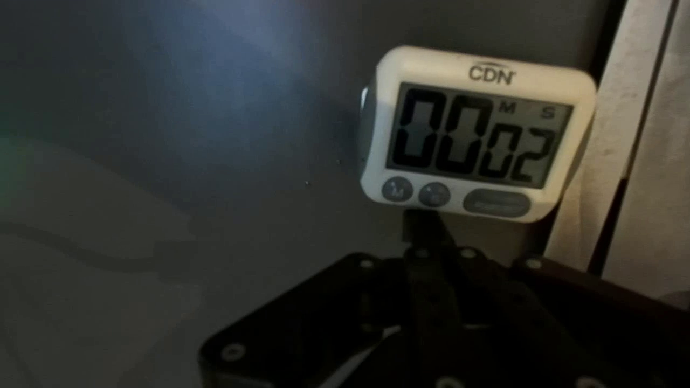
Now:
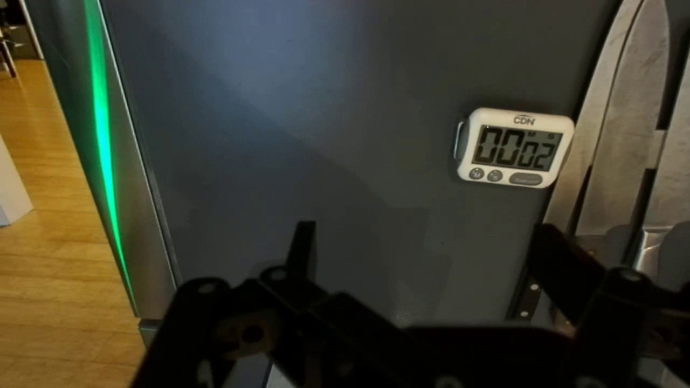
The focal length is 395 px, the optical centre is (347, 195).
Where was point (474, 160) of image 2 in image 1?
[391, 162]
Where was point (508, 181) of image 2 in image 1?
[460, 206]
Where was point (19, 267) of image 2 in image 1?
out of view
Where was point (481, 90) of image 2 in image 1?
[406, 20]
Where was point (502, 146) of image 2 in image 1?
[448, 133]
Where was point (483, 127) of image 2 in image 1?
[405, 88]
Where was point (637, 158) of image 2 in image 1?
out of view
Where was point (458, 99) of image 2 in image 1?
[361, 41]
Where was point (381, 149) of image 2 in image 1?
[227, 142]
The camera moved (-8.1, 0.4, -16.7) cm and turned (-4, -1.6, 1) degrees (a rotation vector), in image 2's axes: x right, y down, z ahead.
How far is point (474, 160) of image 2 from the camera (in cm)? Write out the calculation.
In image 1: (391, 162)
Lens distortion: small
Corrected for the turn = (391, 162) rotated by (4, 1.6, -1) degrees = (402, 133)
Parallax in x = 402 - 474 = -72 px
Pixels from centre = 402 - 347 = 55 px
Depth = (focal length × move right - pixels from centre × move ahead) / parallax = (395 × (-8.1) - 55 × (-16.7)) / (-72) = (-3199.5 - (-918.5)) / (-72) = -2281 / (-72) = 31.7 cm
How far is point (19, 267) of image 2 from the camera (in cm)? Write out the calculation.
In image 1: out of view, so can't triangulate
Depth by eye ≈ 191.3 cm
